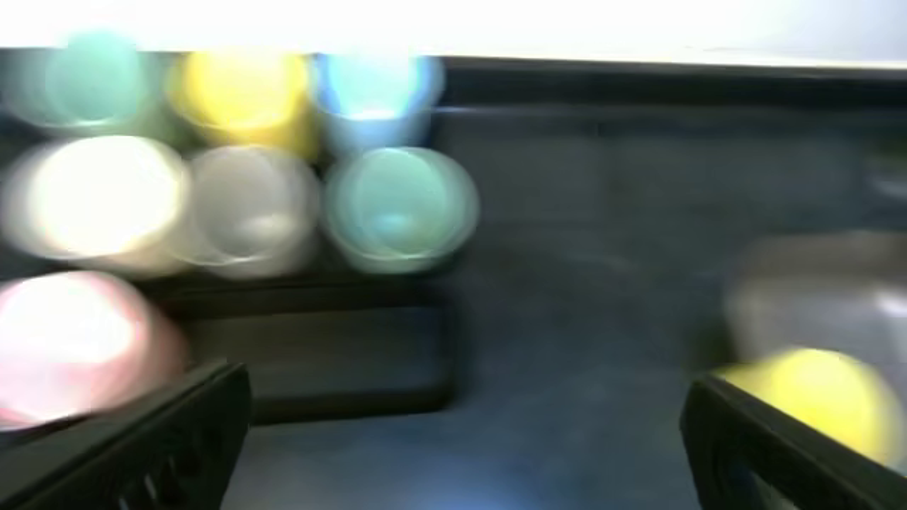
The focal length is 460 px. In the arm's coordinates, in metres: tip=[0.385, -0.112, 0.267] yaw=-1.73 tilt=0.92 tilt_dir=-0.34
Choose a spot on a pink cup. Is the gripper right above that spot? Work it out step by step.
Pink cup: pixel (71, 347)
Spot straight below the gripper: (382, 453)
Gap right in the image: about -0.173 m
Gap up in the image: about 0.041 m
Image right, in the arm's axes = (cos(yaw), sin(yaw)) = (cos(-1.73), sin(-1.73)) = (-0.159, -0.987)
Image up, in the arm's axes = (-sin(yaw), cos(yaw)) = (0.987, -0.159)
Move = gap right * image right + gap up * image up = -0.173 * (-0.159, -0.987) + 0.041 * (0.987, -0.159) = (0.068, 0.164) m
New position = tip + move = (0.385, -0.112) + (0.068, 0.164) = (0.453, 0.052) m
Distance to move = sqrt(0.068^2 + 0.164^2) = 0.178 m
Lined up (within 0.02 m)? 0.178 >= 0.02, so no
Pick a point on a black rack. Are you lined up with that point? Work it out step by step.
Black rack: pixel (326, 353)
Spot straight below the gripper: (382, 453)
Gap right in the image: about -0.047 m
Gap up in the image: about 0.065 m
Image right, in the arm's axes = (cos(yaw), sin(yaw)) = (cos(-1.73), sin(-1.73)) = (-0.159, -0.987)
Image up, in the arm's axes = (-sin(yaw), cos(yaw)) = (0.987, -0.159)
Move = gap right * image right + gap up * image up = -0.047 * (-0.159, -0.987) + 0.065 * (0.987, -0.159) = (0.072, 0.036) m
New position = tip + move = (0.385, -0.112) + (0.072, 0.036) = (0.457, -0.076) m
Distance to move = sqrt(0.072^2 + 0.036^2) = 0.080 m
Lined up (within 0.02 m)? 0.080 >= 0.02, so no
